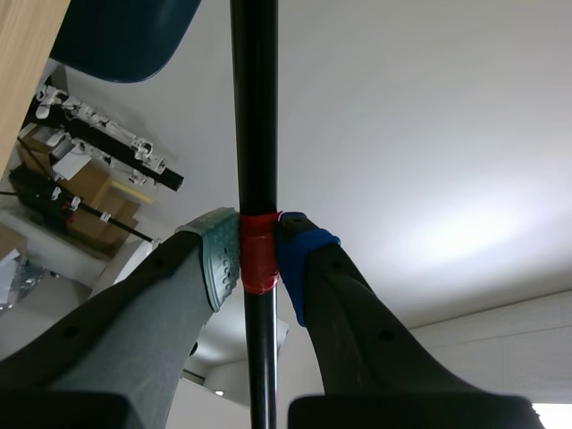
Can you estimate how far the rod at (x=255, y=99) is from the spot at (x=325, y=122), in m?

1.278 metres.

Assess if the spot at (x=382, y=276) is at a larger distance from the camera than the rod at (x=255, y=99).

Yes.

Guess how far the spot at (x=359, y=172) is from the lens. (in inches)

58.2 inches.

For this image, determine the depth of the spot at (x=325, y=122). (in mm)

1337 millimetres.

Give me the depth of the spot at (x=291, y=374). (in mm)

2698 millimetres.

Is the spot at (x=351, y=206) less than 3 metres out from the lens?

Yes.

